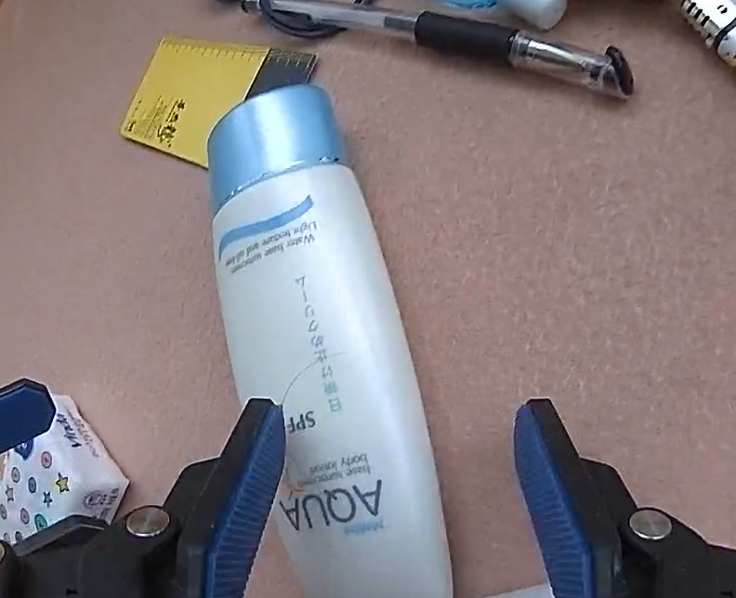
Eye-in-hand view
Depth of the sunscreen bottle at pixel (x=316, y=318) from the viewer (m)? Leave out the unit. 0.132
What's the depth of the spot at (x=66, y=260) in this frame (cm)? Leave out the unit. 23.5
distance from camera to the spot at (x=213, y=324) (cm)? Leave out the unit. 18.3
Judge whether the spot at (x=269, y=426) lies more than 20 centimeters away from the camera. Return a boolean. False
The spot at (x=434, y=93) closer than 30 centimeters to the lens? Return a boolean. True
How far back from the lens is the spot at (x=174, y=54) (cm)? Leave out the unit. 22.3
